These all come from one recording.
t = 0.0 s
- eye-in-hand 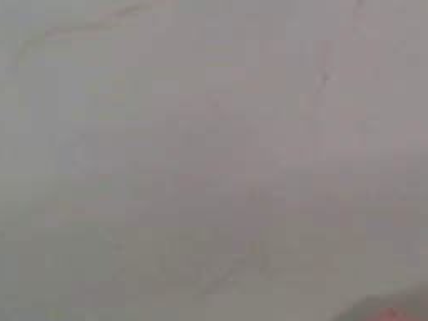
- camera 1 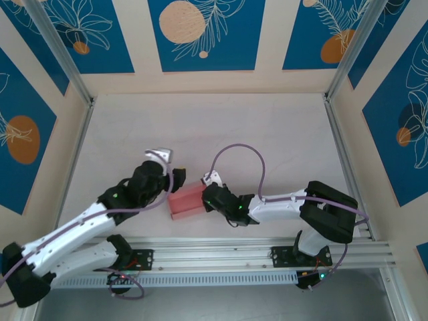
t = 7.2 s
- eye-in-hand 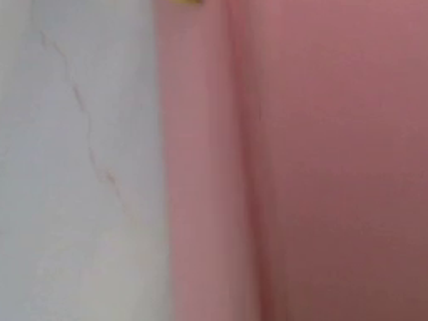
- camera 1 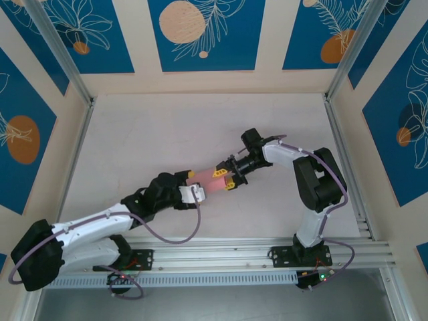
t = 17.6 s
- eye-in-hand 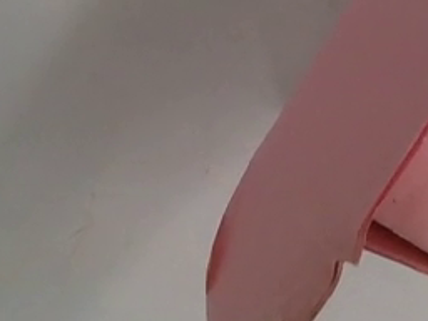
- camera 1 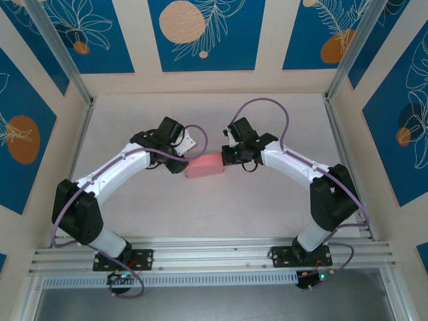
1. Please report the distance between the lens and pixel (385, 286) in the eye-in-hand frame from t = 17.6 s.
Looks like 22 cm.
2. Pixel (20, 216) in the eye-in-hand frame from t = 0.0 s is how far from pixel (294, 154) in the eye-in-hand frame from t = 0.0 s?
Estimated: 13 cm.
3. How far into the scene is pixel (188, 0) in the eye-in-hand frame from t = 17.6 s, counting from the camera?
Roughly 22 cm.
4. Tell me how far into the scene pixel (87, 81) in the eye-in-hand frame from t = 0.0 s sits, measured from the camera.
About 35 cm.
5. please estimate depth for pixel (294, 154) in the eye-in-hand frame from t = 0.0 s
I'd estimate 34 cm.
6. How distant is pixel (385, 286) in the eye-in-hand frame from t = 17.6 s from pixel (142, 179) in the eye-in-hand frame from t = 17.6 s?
9 cm
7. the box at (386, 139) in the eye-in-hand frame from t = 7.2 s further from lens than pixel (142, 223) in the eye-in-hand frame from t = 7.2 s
No.
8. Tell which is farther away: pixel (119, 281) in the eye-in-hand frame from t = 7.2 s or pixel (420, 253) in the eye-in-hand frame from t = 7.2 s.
Pixel (119, 281) in the eye-in-hand frame from t = 7.2 s, by depth.
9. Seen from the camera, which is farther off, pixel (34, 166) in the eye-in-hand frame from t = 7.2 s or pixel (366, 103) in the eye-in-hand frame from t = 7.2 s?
Pixel (34, 166) in the eye-in-hand frame from t = 7.2 s, I'd say.
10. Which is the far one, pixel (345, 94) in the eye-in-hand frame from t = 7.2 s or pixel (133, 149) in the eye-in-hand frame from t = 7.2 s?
Pixel (133, 149) in the eye-in-hand frame from t = 7.2 s is farther.
